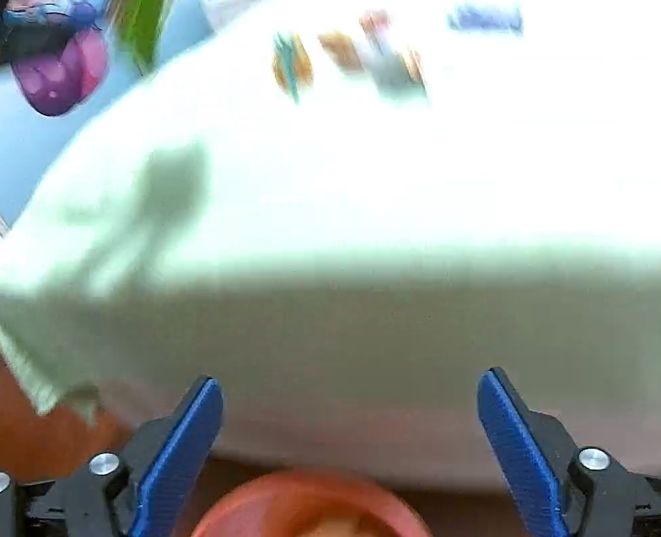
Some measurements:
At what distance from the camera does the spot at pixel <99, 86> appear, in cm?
121.5 centimeters.
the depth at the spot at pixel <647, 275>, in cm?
15.0 centimeters.
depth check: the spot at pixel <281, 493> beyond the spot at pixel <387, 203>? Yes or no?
Yes.
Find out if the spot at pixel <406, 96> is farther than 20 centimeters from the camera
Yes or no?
Yes.
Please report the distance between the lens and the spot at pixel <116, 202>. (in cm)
30.7 centimeters.
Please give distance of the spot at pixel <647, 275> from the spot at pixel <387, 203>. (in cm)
13.4 centimeters.
